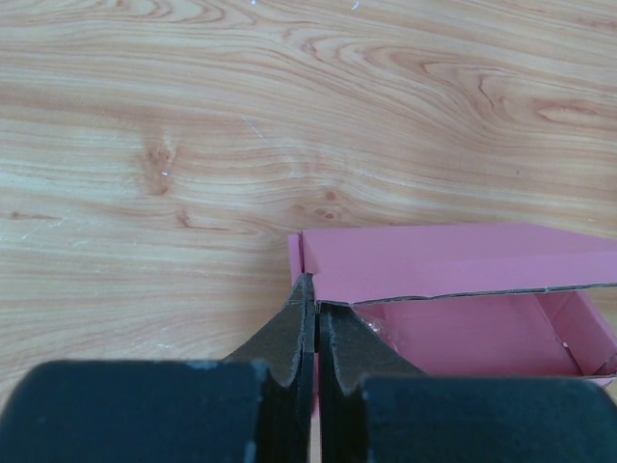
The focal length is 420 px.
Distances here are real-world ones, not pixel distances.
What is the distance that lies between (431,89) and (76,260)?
0.221m

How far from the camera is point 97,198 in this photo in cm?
20.7

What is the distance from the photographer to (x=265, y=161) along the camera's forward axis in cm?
22.8

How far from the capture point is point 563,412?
0.101 ft

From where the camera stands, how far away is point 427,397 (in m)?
0.032

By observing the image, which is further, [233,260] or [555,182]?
[555,182]

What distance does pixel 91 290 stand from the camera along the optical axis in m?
0.197

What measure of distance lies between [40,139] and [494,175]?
25.1 cm

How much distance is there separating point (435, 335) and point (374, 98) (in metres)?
0.141

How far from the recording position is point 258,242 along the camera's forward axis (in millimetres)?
216

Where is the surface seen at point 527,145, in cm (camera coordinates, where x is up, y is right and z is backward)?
(5.5, 14.1, -26.2)

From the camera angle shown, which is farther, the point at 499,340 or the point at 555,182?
the point at 555,182

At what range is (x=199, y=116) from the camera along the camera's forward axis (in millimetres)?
227

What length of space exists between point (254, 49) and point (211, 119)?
2.02 inches

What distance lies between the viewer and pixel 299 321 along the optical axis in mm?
100

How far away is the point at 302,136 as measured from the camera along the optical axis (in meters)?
0.235

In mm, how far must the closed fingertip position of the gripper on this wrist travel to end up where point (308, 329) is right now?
52

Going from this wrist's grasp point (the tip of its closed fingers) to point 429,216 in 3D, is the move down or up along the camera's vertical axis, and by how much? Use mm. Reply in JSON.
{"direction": "up", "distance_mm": 27}

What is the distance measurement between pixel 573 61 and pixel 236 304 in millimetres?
283

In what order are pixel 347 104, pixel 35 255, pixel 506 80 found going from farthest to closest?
1. pixel 506 80
2. pixel 347 104
3. pixel 35 255

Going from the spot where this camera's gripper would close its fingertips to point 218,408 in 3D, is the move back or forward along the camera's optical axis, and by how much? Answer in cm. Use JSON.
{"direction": "back", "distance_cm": 11.8}

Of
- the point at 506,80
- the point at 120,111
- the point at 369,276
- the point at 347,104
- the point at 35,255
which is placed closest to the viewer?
the point at 369,276

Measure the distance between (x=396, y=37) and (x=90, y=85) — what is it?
18.2 cm

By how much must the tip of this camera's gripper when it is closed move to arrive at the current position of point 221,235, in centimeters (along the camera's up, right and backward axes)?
(1.7, -4.7, -6.4)

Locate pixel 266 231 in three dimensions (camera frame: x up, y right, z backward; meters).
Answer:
(0.000, -0.022, -0.218)

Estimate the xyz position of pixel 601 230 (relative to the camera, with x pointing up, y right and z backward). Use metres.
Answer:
(0.001, 0.187, -0.258)

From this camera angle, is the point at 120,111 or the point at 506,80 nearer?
the point at 120,111
